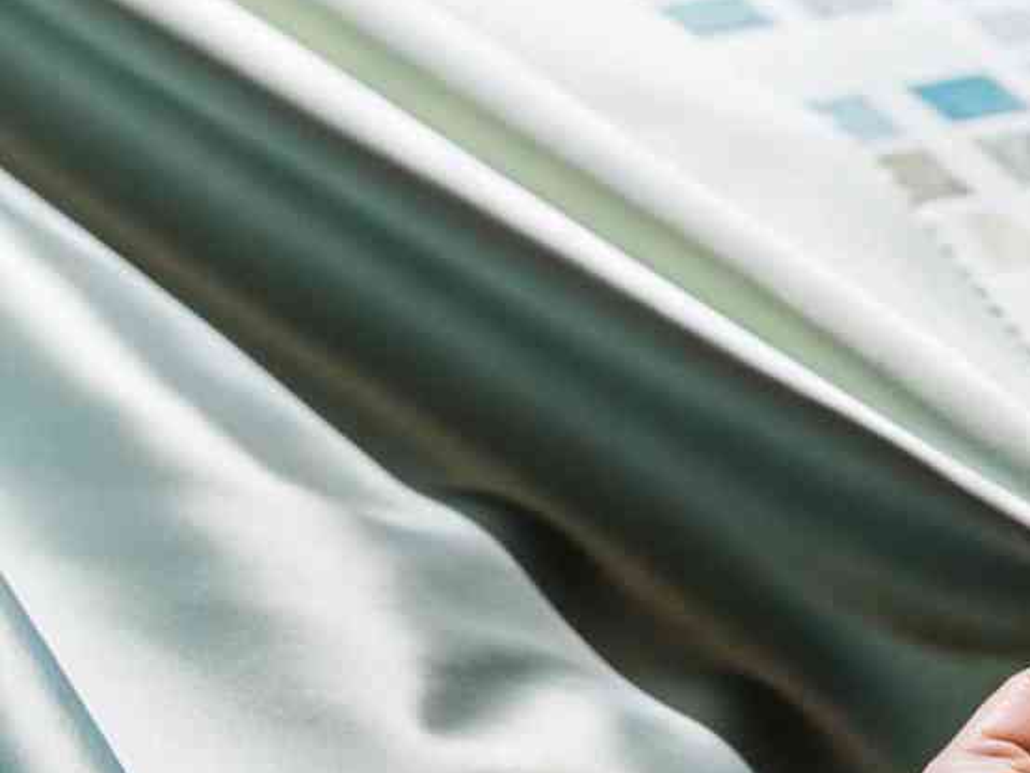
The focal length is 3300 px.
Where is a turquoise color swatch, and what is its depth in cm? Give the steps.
Pixel: (969, 97)
Edges: (913, 91), (1023, 103)
Size in pixels = sqrt((1023 - 913)**2 + (103 - 91)**2) = 111 px
True size ~ 3.6 cm
Depth = focal length * true size / size in pixels = 3300 * 3.6 / 111 = 107.0 cm
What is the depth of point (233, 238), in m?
0.82
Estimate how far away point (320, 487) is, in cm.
78.4
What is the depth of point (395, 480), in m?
0.79
